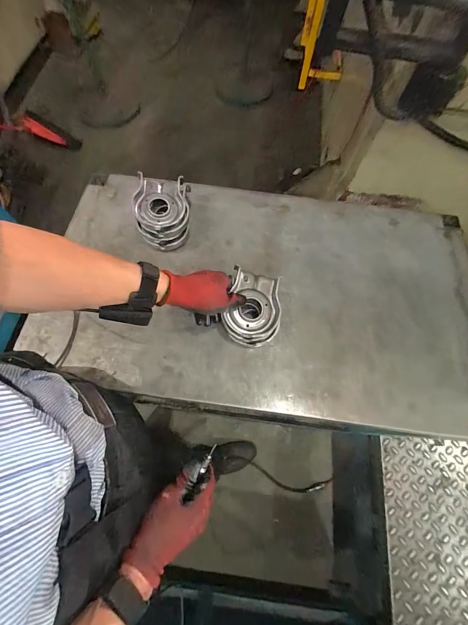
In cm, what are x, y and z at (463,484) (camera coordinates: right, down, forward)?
(69.6, 52.3, 82.5)

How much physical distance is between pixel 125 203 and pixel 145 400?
2.313 ft

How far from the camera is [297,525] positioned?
1023 millimetres

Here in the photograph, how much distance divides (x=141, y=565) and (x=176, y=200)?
588 mm

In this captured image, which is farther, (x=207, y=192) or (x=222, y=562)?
(x=222, y=562)

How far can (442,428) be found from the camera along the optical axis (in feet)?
1.507

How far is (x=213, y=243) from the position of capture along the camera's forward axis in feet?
1.968

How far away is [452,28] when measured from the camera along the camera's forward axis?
38.0 centimetres

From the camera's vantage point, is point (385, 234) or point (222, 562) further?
point (222, 562)

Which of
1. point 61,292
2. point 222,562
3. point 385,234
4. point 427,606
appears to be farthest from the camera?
point 222,562

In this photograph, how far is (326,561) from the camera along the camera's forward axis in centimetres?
94.6

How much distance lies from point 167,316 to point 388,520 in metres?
0.862

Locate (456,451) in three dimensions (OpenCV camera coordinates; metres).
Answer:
(0.709, 0.443, 0.865)

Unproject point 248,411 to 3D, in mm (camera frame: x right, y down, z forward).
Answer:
(57, 385, 1055)

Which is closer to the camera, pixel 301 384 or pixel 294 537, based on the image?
pixel 301 384

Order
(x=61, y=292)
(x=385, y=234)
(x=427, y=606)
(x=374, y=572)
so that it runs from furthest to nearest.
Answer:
1. (x=374, y=572)
2. (x=427, y=606)
3. (x=385, y=234)
4. (x=61, y=292)

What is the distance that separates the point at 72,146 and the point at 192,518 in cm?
214.7

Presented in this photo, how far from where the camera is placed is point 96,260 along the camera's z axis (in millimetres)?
302

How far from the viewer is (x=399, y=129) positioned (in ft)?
1.782

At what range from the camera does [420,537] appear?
30.09 inches

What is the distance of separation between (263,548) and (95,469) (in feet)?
3.427

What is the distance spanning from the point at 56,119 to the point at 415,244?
232.9 centimetres

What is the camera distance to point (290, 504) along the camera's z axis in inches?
41.83
